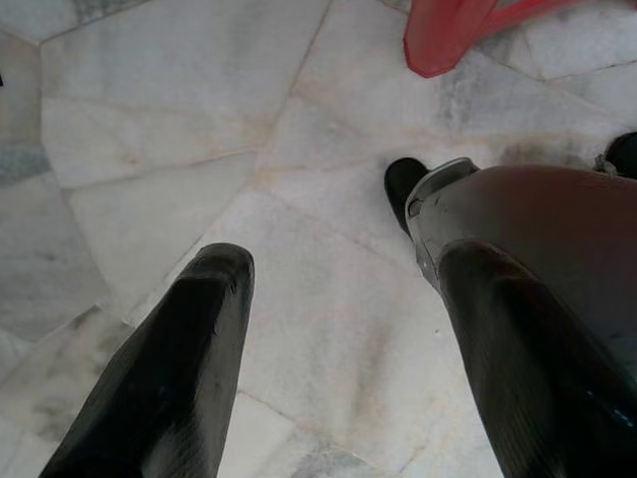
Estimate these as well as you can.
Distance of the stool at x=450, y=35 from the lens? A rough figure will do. 45 centimeters
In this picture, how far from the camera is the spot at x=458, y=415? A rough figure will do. 63 centimeters
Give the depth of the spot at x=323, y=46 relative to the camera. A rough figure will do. 59 centimeters
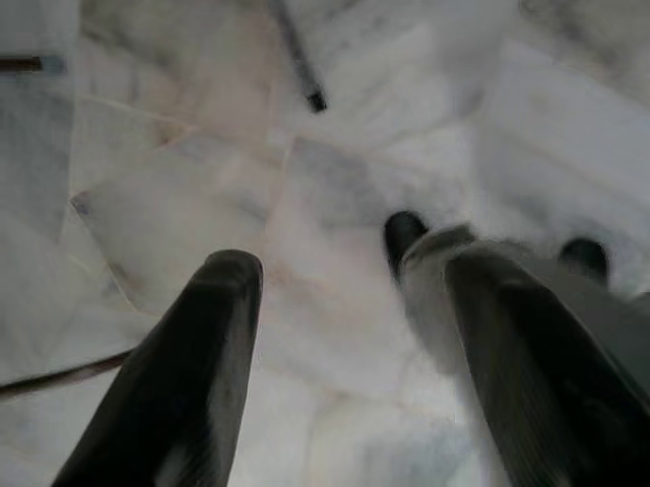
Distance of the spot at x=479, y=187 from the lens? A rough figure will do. 61 centimeters
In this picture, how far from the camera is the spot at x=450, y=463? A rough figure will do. 66 centimeters
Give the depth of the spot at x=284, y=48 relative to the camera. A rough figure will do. 61 centimeters
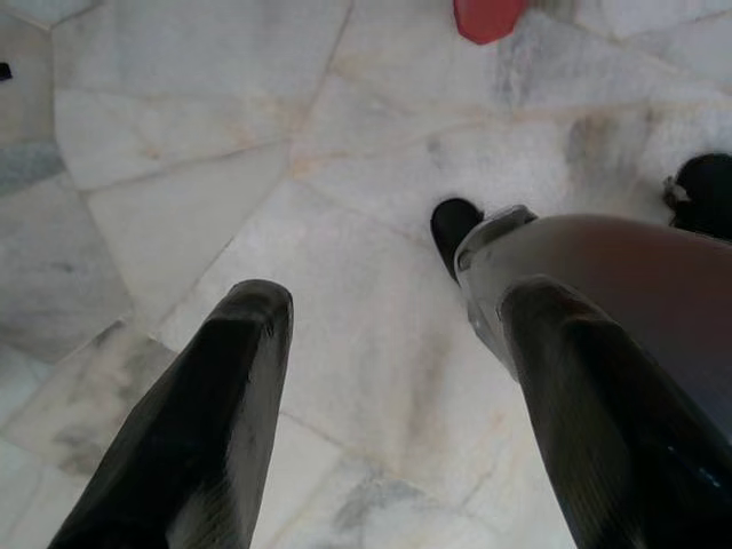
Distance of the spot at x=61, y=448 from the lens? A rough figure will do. 76 centimeters
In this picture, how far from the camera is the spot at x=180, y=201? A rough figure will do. 66 centimeters
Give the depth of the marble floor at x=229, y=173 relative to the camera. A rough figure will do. 64 centimeters
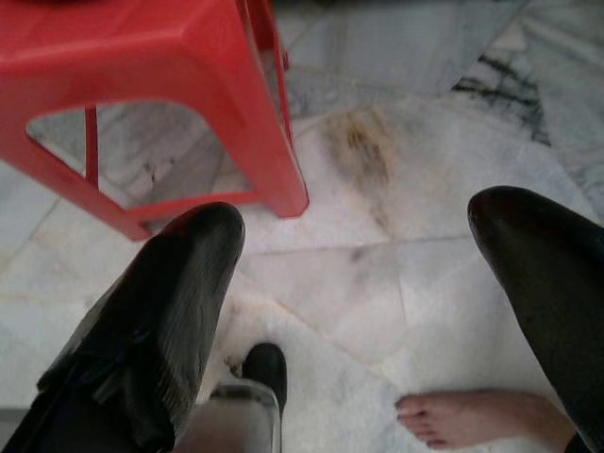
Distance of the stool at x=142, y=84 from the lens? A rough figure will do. 27 centimeters
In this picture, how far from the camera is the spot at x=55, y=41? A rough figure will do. 26 centimeters
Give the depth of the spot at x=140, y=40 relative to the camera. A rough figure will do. 25 centimeters
